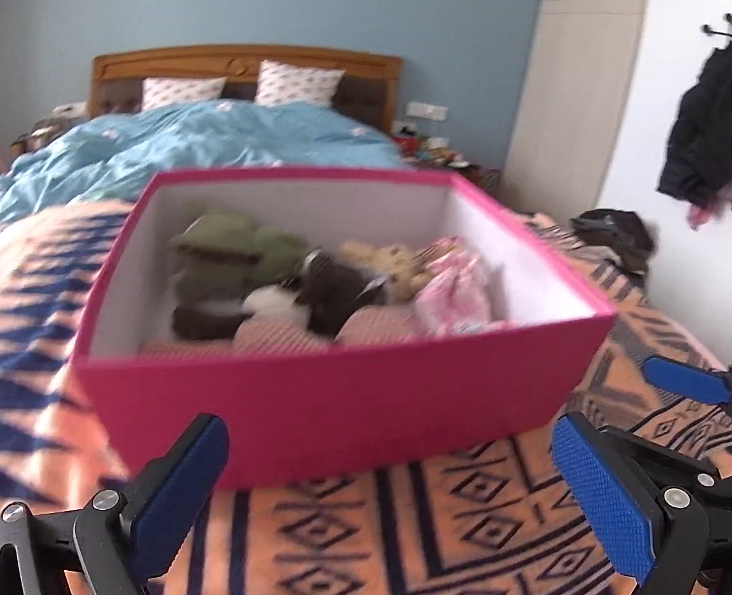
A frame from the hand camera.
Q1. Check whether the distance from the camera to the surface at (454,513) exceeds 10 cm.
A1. Yes.

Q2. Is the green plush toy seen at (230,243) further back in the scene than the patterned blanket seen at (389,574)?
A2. Yes.

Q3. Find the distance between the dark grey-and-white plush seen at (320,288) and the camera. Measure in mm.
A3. About 274 mm.

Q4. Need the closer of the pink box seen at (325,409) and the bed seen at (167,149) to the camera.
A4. The pink box.

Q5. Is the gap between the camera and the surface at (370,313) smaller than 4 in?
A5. No.

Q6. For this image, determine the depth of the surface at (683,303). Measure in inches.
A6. About 47.8 in.

